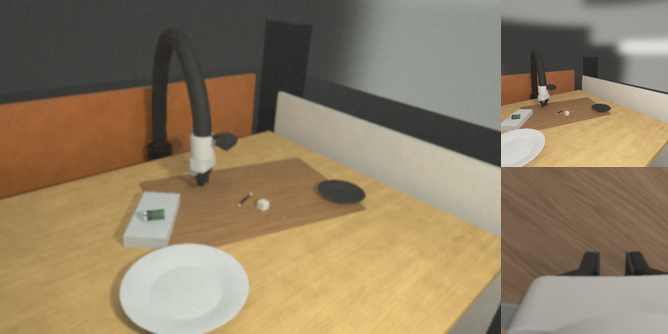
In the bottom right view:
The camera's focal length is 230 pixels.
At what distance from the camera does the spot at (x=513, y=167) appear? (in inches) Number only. 6.1
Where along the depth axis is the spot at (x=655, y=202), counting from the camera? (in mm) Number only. 160
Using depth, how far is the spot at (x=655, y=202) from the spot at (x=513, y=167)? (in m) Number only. 0.109
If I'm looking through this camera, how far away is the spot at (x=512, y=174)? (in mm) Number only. 158
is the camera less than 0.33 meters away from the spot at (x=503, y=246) yes
